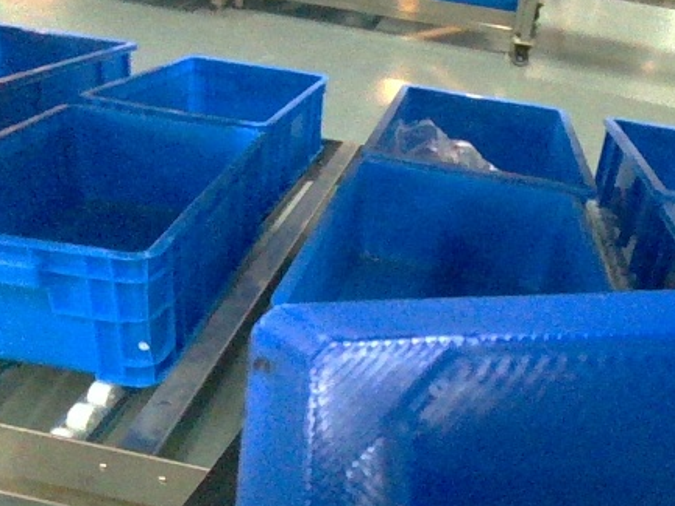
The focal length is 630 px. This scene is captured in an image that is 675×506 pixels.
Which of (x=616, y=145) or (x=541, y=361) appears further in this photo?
(x=616, y=145)

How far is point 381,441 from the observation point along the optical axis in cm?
8.4

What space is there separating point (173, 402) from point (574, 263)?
1.596 feet

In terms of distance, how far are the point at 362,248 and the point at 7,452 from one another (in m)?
0.515

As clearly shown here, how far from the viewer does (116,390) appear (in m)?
0.688

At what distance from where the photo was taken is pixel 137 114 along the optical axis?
0.993m

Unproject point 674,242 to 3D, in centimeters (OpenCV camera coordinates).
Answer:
(44.3, -1.4, 78.9)

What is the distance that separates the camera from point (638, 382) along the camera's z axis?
85mm

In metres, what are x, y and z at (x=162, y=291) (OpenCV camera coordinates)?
(-0.175, 0.040, 0.658)

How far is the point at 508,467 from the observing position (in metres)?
0.079

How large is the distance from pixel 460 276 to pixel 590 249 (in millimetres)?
249

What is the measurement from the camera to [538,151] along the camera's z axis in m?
1.297

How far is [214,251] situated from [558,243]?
0.460 metres

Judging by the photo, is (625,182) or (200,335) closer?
(200,335)

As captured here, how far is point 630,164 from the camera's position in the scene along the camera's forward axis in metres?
1.040

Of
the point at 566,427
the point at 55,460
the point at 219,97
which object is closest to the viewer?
the point at 566,427

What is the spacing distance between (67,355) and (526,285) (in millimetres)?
597

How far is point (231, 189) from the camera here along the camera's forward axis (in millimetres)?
841

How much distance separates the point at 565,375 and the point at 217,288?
2.541ft

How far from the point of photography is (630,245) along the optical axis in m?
0.989

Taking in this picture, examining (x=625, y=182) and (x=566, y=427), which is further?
(x=625, y=182)

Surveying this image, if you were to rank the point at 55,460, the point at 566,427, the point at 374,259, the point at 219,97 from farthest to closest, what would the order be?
the point at 219,97
the point at 374,259
the point at 55,460
the point at 566,427

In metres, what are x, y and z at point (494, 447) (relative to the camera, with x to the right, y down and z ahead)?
(0.021, 0.026, 0.082)
